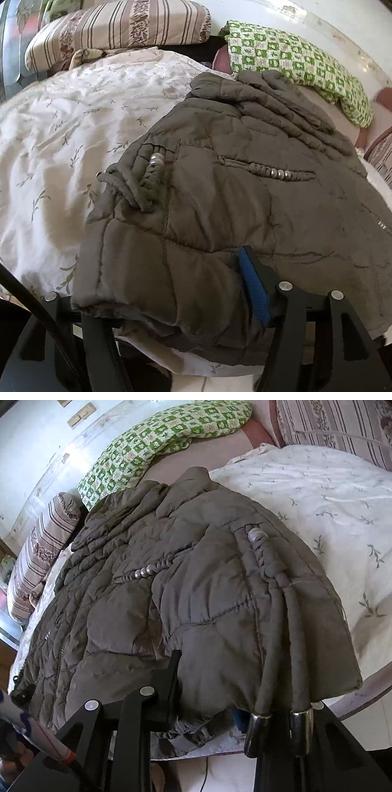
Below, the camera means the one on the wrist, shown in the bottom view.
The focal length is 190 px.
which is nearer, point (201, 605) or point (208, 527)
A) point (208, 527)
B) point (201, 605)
B
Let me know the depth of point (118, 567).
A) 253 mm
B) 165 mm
A
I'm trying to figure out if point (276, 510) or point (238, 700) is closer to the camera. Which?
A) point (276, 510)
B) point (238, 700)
B
